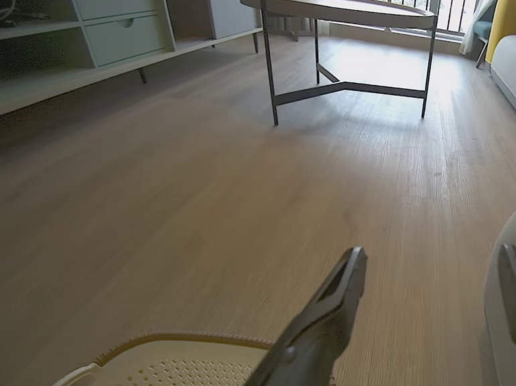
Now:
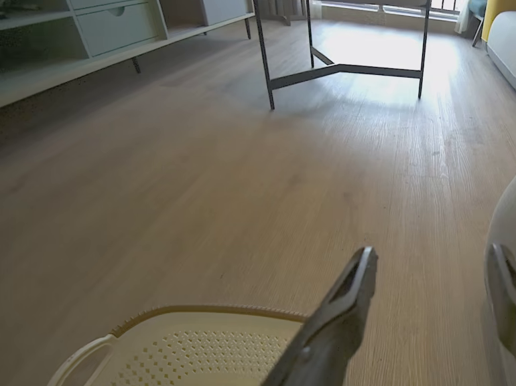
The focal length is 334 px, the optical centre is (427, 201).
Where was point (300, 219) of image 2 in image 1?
[298, 238]
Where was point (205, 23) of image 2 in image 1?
[213, 36]
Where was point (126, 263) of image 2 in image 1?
[118, 280]
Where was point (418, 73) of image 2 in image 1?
[422, 93]
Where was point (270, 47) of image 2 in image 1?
[276, 62]
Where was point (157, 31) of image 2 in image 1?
[164, 43]
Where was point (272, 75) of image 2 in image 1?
[277, 90]
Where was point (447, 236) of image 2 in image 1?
[446, 261]
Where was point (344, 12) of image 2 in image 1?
[352, 30]
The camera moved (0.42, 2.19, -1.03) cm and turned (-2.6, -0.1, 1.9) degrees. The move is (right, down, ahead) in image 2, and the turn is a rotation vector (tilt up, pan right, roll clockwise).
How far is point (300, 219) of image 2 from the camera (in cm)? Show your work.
In image 1: (298, 238)
Lens distortion: small
With the camera's turn undone = (298, 238) rotated by (2.6, 0.1, -1.9) degrees = (300, 227)
Parallax in y = 227 - 219 = 8 px, too small to triangulate
Depth ≈ 84.6 cm
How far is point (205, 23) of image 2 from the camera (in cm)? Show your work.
In image 1: (213, 36)
Lens distortion: too large to triangulate
Depth ≈ 177.3 cm
